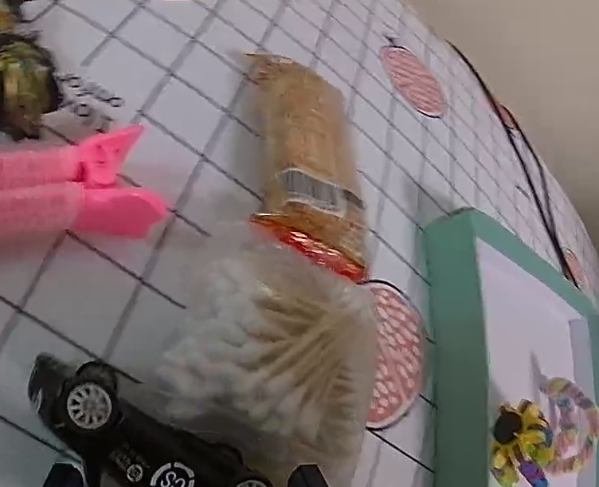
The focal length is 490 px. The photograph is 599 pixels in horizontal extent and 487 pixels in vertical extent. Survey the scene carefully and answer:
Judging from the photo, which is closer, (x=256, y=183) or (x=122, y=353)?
(x=122, y=353)

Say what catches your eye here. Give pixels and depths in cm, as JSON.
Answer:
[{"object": "black toy car", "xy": [154, 469], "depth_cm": 9.7}, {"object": "cotton swab bag", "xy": [276, 352], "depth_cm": 13.0}]

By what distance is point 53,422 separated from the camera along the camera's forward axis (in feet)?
0.31

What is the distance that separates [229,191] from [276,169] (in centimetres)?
2.4

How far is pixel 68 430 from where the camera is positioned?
93 mm

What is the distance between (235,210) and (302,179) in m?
0.03

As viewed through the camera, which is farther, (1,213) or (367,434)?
(367,434)

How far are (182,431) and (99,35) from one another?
0.511ft

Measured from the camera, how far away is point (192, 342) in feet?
0.40

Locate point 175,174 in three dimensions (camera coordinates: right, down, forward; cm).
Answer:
(-4.3, -2.5, 17.0)

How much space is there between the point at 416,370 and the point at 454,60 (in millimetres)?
310

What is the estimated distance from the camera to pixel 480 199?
330 millimetres

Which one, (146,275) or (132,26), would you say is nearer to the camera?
(146,275)

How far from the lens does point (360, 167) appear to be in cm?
24.4

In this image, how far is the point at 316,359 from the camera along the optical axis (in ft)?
0.46

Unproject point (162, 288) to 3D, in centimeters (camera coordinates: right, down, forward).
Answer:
(-4.3, 1.4, 15.0)

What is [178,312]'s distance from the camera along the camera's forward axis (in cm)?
15.0

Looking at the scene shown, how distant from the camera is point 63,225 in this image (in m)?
0.12
